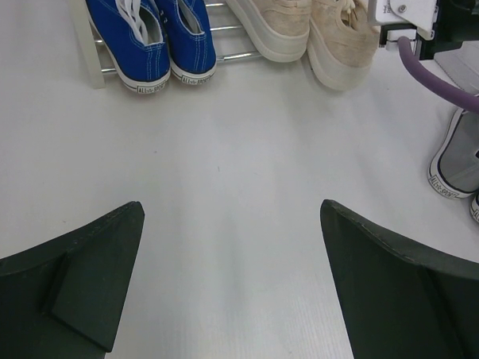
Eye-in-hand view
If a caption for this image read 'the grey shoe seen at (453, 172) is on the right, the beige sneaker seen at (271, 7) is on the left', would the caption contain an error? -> no
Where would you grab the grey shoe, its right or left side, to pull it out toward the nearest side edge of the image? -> right
